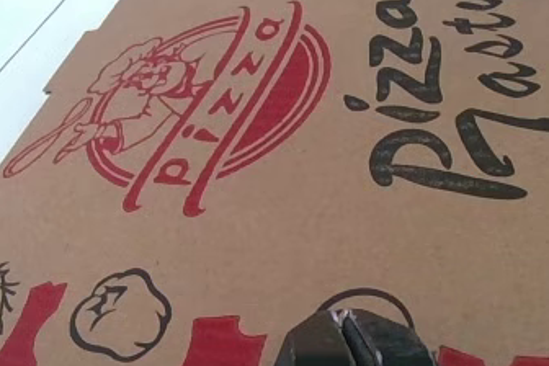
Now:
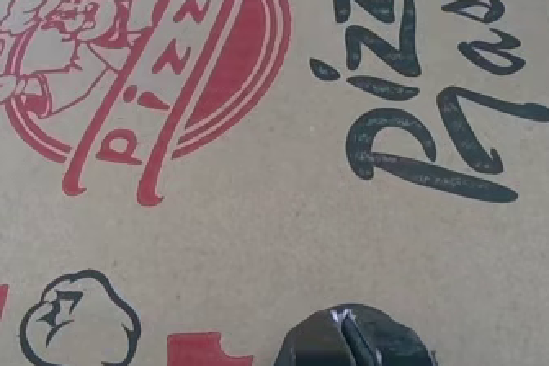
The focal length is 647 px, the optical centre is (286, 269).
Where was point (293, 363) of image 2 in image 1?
on the gripper
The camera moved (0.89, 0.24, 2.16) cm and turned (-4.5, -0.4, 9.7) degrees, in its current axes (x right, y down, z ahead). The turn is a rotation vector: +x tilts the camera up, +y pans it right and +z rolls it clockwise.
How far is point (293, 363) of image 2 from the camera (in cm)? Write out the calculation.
Same point in image 1: it moves with the camera, so can't triangulate
Estimated depth ≈ 7.3 cm
